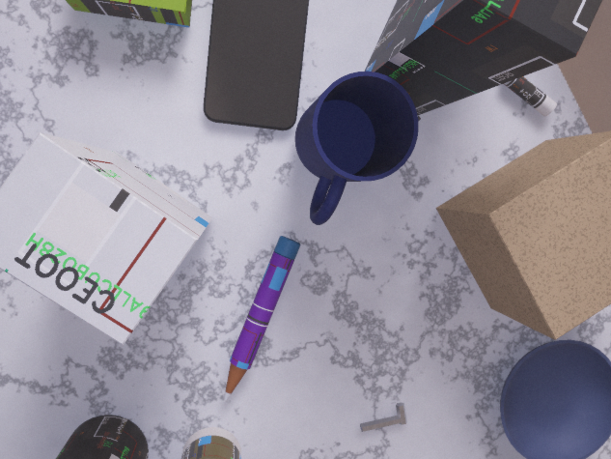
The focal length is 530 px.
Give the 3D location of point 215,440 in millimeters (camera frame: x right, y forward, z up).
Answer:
(-73, 434, -171)

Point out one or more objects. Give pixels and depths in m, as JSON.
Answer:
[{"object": "marker", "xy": [261, 311], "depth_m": 0.434}, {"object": "mug", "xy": [354, 135], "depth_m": 0.446}, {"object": "battery", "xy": [532, 96], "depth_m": 0.453}, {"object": "bowl", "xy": [559, 402], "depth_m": 0.492}]

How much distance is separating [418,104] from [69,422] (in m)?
0.385

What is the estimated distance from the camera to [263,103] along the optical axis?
0.430 m

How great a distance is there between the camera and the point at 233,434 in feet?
1.505

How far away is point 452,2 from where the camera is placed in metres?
0.256

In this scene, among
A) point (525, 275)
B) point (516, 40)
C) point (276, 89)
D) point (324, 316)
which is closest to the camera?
point (516, 40)

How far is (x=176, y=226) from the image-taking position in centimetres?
26.9

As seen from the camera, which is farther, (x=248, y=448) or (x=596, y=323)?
(x=596, y=323)

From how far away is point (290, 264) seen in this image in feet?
1.429

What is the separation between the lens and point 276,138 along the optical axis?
1.449 ft

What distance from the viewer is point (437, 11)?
0.278m

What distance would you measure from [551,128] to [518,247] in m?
0.160

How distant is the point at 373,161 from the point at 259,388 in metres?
0.216

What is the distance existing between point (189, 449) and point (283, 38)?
0.339 metres

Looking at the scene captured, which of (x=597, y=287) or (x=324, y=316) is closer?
(x=597, y=287)

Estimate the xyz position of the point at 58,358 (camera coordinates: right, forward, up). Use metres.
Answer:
(-0.202, 0.435, -0.105)

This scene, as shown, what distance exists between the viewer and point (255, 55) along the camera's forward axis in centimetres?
42.6
